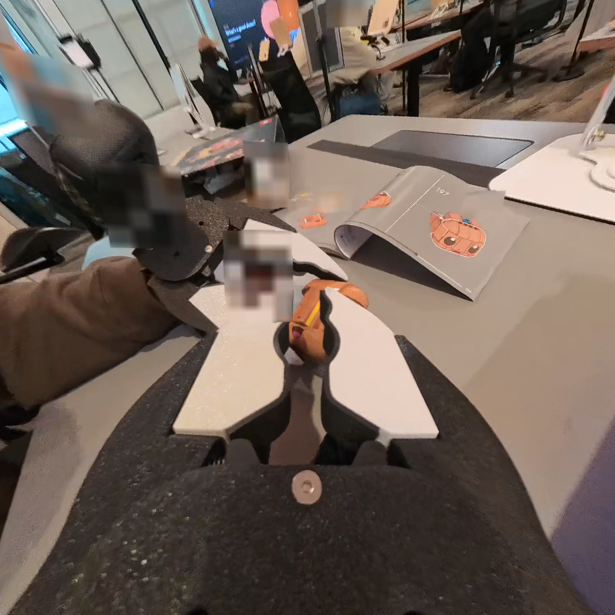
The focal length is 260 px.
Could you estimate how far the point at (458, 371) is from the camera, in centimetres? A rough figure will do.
It's roughly 18 cm from the lens.
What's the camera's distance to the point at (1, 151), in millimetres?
Close to 3648 mm.
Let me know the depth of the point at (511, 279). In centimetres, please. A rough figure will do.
Its depth is about 22 cm.
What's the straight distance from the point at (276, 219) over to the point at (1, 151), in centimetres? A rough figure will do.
Approximately 590 cm.
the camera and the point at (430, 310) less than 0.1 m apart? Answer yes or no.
no
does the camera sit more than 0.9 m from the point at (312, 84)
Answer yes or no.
yes
